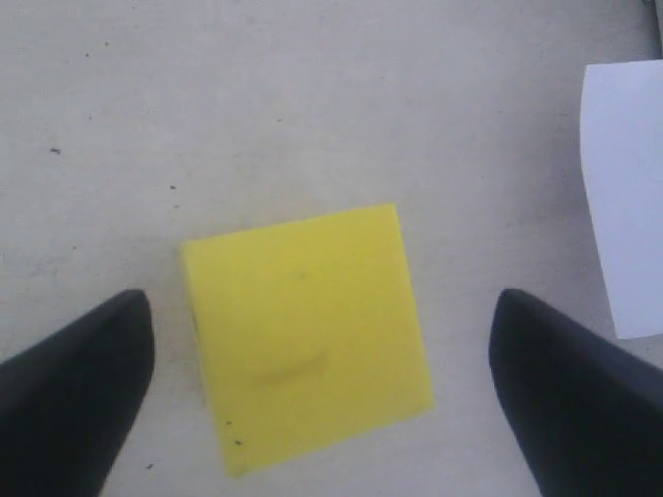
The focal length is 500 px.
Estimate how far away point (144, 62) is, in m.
0.182
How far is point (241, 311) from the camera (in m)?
0.125
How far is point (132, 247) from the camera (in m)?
0.176
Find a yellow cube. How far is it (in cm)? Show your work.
Location: (312, 347)
Opposite edges: (286, 223), (329, 443)
Size in pixels = sqrt((329 - 286)**2 + (443 - 223)**2) = 224 px
Actual size ~ 5.7 cm
Depth = focal length * actual size / size in pixels = 500 * 5.7 / 224 = 12.7 cm
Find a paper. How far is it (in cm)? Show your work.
Location: (623, 93)
Opposite edges: (622, 63), (622, 338)
Size in pixels = 338 - 63 = 275 px
Actual size ~ 10.8 cm
Depth = focal length * actual size / size in pixels = 500 * 10.8 / 275 = 19.6 cm
